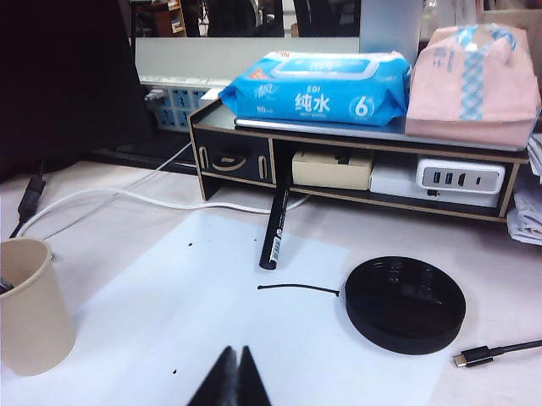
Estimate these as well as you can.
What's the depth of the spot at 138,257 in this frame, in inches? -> ~17 inches.
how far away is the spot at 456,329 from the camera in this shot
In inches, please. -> ~12 inches.
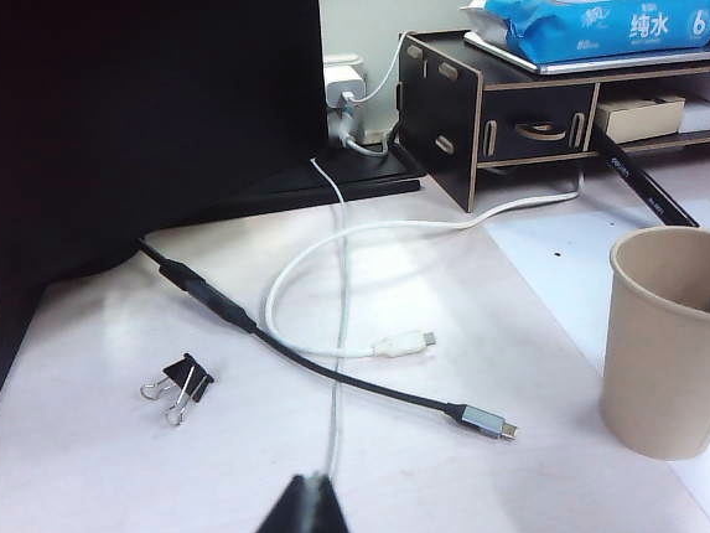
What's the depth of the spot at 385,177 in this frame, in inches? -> ~22 inches.
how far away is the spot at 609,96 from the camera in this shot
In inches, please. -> ~20 inches.
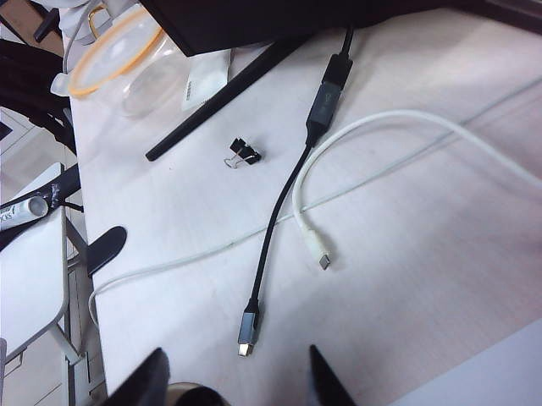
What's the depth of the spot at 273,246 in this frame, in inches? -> ~12 inches.
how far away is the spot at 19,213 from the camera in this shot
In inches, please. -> ~49 inches.
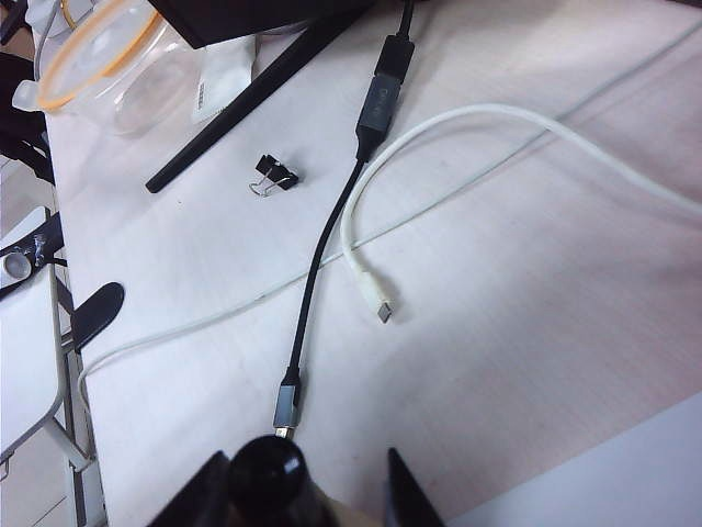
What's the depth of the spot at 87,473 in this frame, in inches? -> ~56 inches.
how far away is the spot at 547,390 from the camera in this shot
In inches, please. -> ~8 inches.
